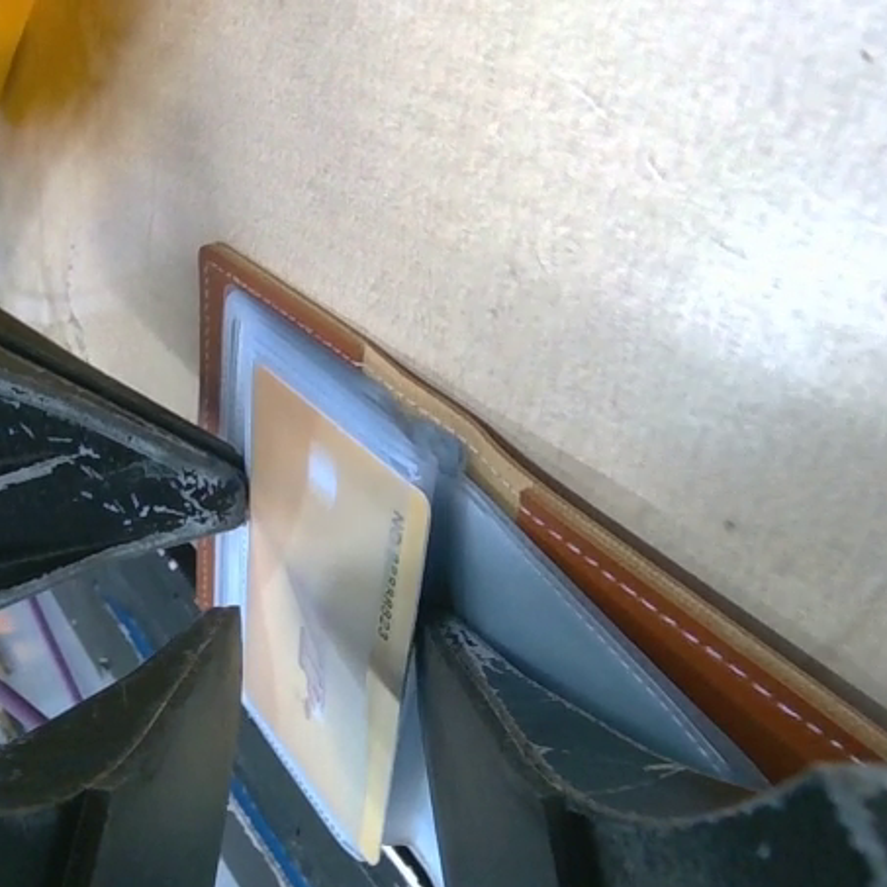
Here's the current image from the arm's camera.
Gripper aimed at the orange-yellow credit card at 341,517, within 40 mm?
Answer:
yes
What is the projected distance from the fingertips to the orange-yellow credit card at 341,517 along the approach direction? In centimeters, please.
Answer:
1.2
